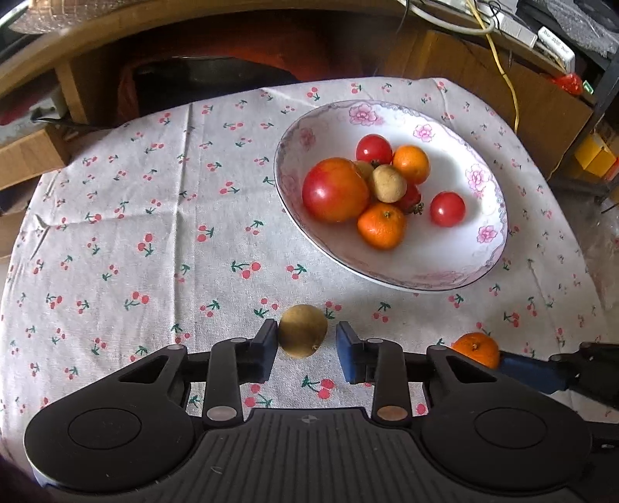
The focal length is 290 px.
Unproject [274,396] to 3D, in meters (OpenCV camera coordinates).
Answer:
(-0.019, 0.077, 0.152)

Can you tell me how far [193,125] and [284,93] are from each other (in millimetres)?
101

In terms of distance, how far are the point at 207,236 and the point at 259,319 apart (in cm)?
7.0

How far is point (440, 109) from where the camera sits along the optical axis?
10.93 inches

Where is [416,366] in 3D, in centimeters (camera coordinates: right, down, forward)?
(3.7, 3.6, 9.0)

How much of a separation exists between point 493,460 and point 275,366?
5.33 inches

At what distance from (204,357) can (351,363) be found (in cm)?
5.5

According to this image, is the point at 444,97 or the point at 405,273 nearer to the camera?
the point at 405,273

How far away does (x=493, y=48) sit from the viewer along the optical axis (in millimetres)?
228

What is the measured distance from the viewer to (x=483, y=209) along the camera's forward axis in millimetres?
203

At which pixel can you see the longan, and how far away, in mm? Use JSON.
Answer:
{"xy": [303, 330], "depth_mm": 146}

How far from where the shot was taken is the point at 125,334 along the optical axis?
0.16 m

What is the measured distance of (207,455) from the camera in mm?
45

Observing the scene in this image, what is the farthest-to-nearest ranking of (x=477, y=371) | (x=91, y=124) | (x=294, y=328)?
(x=91, y=124), (x=294, y=328), (x=477, y=371)

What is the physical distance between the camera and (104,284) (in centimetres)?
16.8

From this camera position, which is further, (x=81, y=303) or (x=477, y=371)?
(x=81, y=303)

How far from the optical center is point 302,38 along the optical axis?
0.29 m

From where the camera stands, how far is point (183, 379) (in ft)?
0.27
